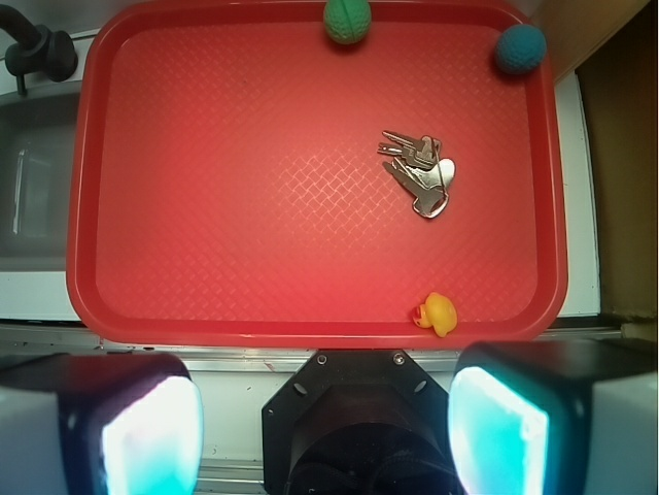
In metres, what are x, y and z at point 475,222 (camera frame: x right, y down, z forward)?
(0.129, -0.024, 0.267)

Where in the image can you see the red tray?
(88, 206)

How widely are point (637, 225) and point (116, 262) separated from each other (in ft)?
1.366

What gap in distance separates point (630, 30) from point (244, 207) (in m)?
0.328

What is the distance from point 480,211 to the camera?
0.267 meters

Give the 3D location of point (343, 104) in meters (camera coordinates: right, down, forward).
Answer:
(0.025, -0.121, 0.276)

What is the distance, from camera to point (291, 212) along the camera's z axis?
271 mm

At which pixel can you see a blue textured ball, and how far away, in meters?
(520, 48), 0.249 meters

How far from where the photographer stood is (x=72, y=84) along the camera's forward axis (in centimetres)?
29.1

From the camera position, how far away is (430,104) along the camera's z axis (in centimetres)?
27.4

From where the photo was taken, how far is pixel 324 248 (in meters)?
0.269

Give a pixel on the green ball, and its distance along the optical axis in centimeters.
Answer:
(347, 19), 26.1 centimeters

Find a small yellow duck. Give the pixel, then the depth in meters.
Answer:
(438, 312), 0.248 meters

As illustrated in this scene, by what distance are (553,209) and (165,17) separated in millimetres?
365

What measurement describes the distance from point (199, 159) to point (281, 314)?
14.3 cm

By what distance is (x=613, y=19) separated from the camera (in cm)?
20.0

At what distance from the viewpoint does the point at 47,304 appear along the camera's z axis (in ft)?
0.915

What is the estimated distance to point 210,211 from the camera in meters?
0.273
